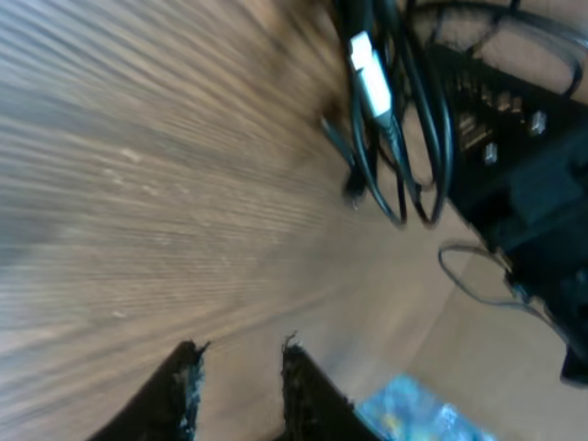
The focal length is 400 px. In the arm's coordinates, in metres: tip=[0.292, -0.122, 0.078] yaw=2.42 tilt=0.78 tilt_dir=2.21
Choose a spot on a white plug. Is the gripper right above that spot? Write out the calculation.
White plug: pixel (368, 74)
Going straight down, the gripper lands at: (73, 208)
Gap right in the image ≈ 0.144 m
Gap up in the image ≈ 0.031 m
Image right, in the arm's axes = (cos(yaw), sin(yaw)) = (cos(2.42), sin(2.42)) = (-0.751, 0.661)
Image up, in the arm's axes = (-sin(yaw), cos(yaw)) = (-0.661, -0.751)
Move = gap right × image right + gap up × image up = 0.144 × (-0.751, 0.661) + 0.031 × (-0.661, -0.751) = (-0.129, 0.072) m
Goal = tip + move = (0.292, -0.122) + (-0.129, 0.072) = (0.163, -0.050) m
Distance to move = √((-0.129)² + 0.072²) = 0.148 m
Lined up (within 0.02 m)? 0.148 ≥ 0.02, so no
